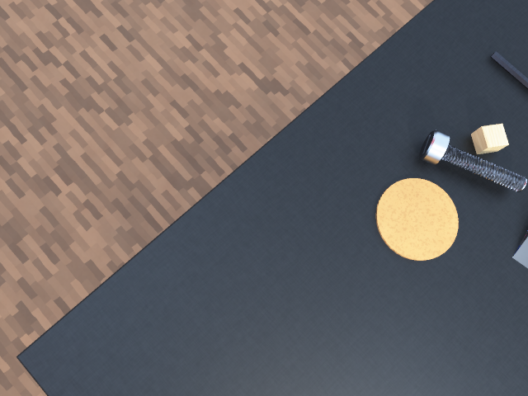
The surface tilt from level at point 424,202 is 0°.
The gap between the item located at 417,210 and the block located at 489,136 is 3 in.
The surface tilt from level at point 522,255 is 16°.
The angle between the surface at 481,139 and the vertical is 1°.
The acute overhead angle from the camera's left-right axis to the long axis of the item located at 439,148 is 23°.
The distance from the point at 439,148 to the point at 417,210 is 3 in.
